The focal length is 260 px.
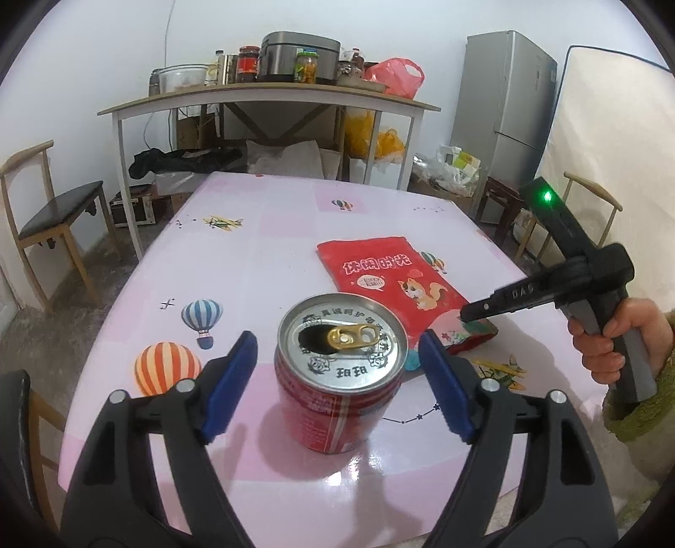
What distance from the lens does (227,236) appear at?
347 mm

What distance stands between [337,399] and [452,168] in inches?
67.02

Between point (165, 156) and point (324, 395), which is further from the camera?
point (165, 156)

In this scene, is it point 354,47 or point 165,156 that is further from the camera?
point 354,47

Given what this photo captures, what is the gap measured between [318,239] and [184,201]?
33.54 inches

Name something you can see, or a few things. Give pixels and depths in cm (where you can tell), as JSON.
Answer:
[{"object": "side table", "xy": [270, 95], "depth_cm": 63.4}, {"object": "wooden chair", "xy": [54, 214]}, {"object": "flat red snack bag", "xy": [388, 274], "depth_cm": 31.4}, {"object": "pink table", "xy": [253, 253], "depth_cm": 32.1}, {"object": "opened red drink can", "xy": [338, 404], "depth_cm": 8.9}, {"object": "grey fridge", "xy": [506, 106], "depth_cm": 126.0}]

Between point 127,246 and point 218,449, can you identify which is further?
point 127,246

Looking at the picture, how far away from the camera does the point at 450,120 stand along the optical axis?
189.4 cm

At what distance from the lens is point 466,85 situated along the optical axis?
159.6 cm

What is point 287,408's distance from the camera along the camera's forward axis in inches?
4.29

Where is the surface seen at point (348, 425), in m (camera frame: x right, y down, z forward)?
(0.004, 0.069, 0.099)

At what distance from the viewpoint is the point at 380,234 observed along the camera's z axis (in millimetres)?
410

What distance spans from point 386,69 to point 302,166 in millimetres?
663

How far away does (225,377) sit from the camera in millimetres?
77

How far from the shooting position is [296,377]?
0.294 ft

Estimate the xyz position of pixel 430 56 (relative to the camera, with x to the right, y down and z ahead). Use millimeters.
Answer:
(762, -1766, 1523)

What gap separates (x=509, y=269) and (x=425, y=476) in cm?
37.1

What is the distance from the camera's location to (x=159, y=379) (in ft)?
0.51
